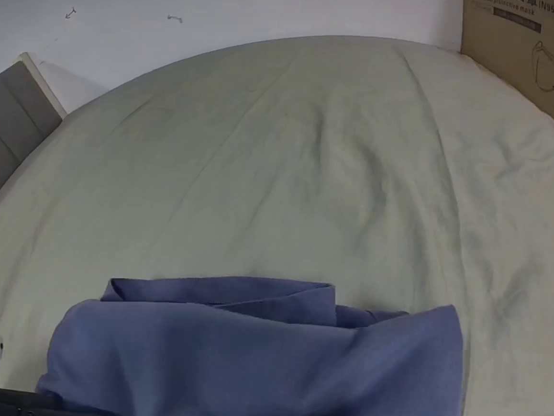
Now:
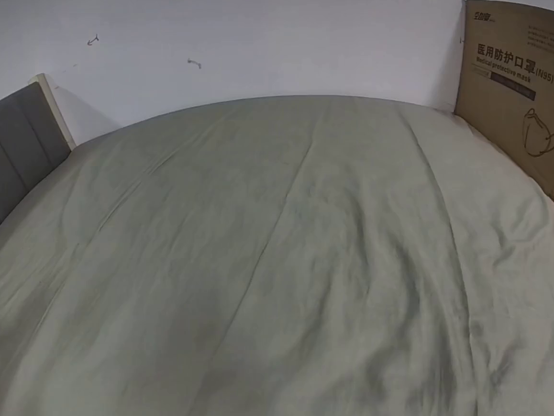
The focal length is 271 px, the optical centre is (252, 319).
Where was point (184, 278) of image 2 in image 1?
[123, 207]
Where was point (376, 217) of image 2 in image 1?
[342, 124]
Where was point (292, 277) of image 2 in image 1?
[228, 188]
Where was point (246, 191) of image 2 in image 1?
[203, 119]
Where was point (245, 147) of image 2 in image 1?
[215, 83]
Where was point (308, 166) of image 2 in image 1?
[275, 89]
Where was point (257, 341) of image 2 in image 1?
[177, 256]
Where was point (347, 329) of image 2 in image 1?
[284, 235]
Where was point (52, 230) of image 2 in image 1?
[30, 191]
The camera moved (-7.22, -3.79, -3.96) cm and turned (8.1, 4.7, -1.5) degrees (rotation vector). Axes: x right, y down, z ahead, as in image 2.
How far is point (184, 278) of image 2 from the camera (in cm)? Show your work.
Same point in image 1: (123, 207)
Lens distortion: too large to triangulate
Estimated depth ~ 27.5 cm
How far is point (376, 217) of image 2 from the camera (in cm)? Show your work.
Same point in image 1: (342, 124)
Lens distortion: too large to triangulate
Estimated depth ~ 29.0 cm
